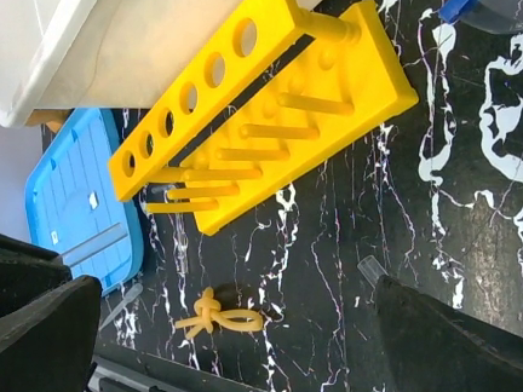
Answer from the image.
Operator: Please estimate the fingertips' distance from the yellow tube rack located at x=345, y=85. Round it.
Robot: 8 in
Operator: distance camera the white bin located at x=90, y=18
Round it.
Robot: 10 in
Operator: aligned with the white bin within 2 in? True or false?
Robot: false
